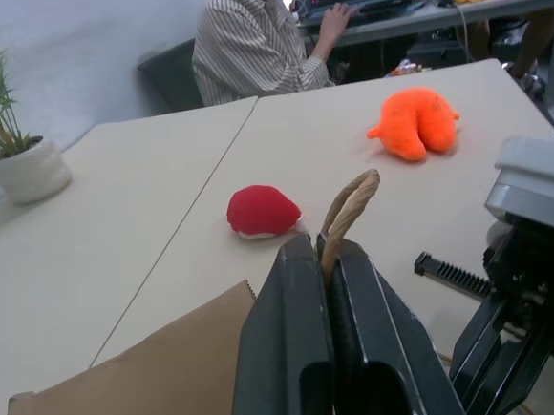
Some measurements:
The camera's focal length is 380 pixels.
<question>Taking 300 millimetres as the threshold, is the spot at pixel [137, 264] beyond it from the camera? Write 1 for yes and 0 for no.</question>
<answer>1</answer>
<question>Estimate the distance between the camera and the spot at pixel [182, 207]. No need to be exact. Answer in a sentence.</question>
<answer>Judging by eye, the spot at pixel [182, 207] is 508 millimetres from the camera.</answer>
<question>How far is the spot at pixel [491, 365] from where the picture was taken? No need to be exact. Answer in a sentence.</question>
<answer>From where the picture was taken, the spot at pixel [491, 365] is about 140 millimetres away.</answer>
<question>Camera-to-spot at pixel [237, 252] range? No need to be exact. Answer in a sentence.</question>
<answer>The range from the camera to the spot at pixel [237, 252] is 402 millimetres.</answer>
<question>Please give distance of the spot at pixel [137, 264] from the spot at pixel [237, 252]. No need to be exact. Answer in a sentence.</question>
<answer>The distance of the spot at pixel [137, 264] from the spot at pixel [237, 252] is about 121 millimetres.</answer>
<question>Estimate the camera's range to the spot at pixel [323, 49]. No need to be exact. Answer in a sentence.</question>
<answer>The spot at pixel [323, 49] sits 1095 millimetres from the camera.</answer>
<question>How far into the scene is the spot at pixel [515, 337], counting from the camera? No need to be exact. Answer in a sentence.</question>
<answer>Seen from the camera, the spot at pixel [515, 337] lies at a depth of 152 millimetres.</answer>
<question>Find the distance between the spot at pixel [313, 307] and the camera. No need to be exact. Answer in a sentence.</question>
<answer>Relative to the camera, the spot at pixel [313, 307] sits at a depth of 64 millimetres.</answer>
